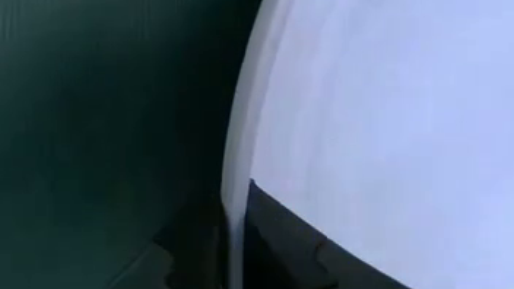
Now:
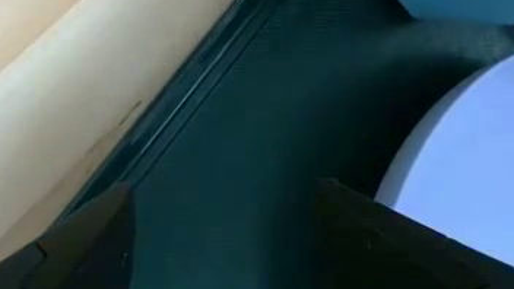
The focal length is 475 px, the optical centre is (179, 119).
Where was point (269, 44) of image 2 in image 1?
out of view
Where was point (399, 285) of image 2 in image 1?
on the gripper
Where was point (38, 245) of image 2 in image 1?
on the gripper
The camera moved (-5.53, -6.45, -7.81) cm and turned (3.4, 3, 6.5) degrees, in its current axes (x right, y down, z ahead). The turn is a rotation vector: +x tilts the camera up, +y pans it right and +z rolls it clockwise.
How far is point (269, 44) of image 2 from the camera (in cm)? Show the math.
Match in image 1: out of view, so can't triangulate
Estimated depth ≈ 21.0 cm
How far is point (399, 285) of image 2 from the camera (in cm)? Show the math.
Match in image 1: it moves with the camera, so can't triangulate
Estimated depth ≈ 7.1 cm
